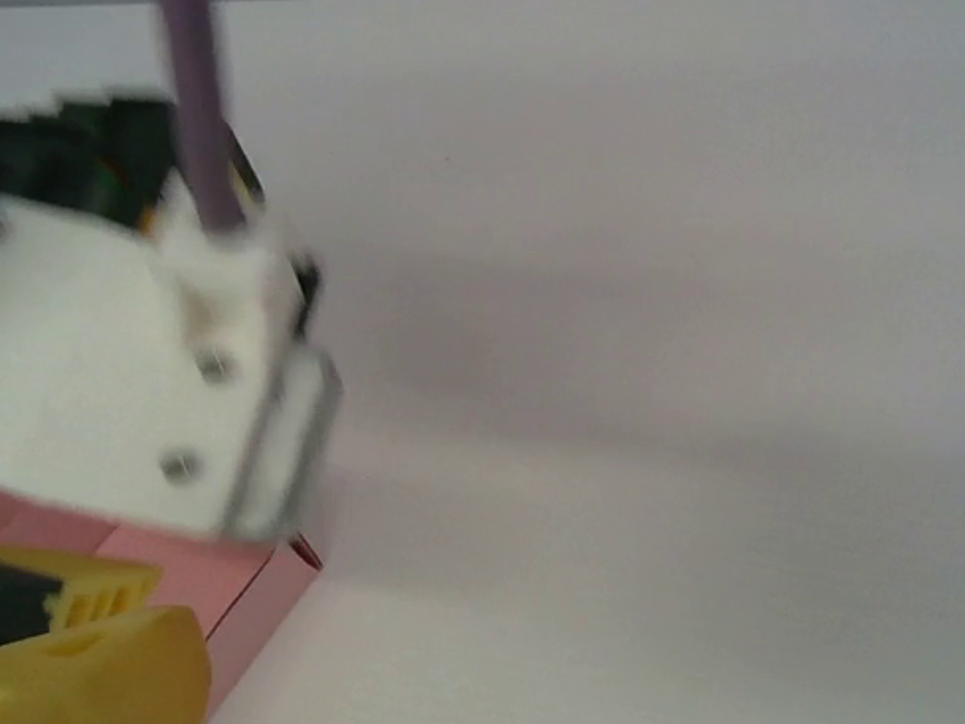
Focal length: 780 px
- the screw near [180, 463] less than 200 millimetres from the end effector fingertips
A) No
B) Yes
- B
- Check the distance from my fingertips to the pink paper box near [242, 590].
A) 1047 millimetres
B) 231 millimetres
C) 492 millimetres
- B
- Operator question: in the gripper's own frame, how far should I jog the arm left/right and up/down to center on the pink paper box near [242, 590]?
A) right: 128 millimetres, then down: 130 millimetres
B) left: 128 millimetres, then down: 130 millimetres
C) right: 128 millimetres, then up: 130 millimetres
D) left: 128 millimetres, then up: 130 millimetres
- B
